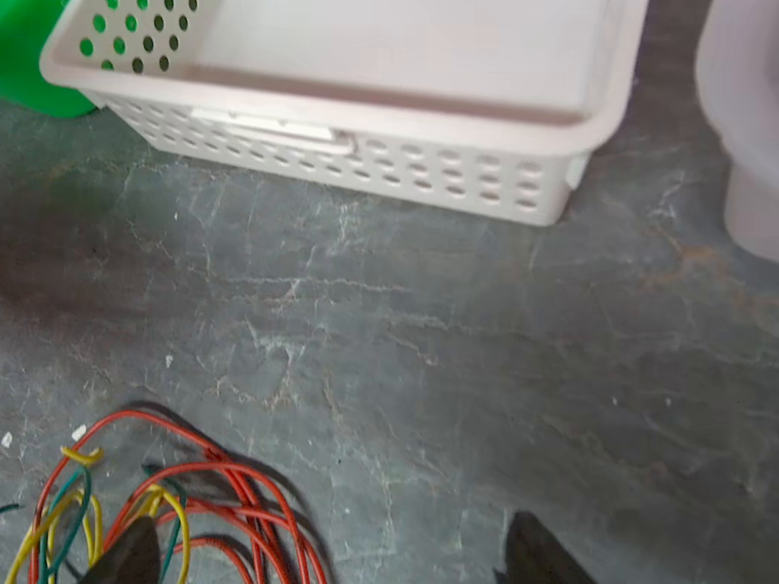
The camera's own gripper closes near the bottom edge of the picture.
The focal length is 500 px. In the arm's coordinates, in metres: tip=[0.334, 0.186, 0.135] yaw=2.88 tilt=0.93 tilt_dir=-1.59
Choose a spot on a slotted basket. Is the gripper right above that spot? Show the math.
Slotted basket: pixel (291, 27)
Going straight down, the gripper lands at: (416, 532)
Offset right in the picture ≈ -0.058 m
Offset up in the picture ≈ 0.263 m
Picture right, in the arm's axes = (cos(yaw), sin(yaw)) = (cos(2.88), sin(2.88)) = (-0.966, 0.259)
Picture up, in the arm's axes = (-sin(yaw), cos(yaw)) = (-0.259, -0.966)
Move = offset right × picture right + offset up × picture up = -0.058 × (-0.966, 0.259) + 0.263 × (-0.259, -0.966) = (-0.012, -0.269) m
Goal = tip + move = (0.334, 0.186) + (-0.012, -0.269) = (0.322, -0.083) m
Length of the move = √((-0.012)² + (-0.269)²) = 0.269 m
Lined up (within 0.02 m)? 0.269 ≥ 0.02, so no
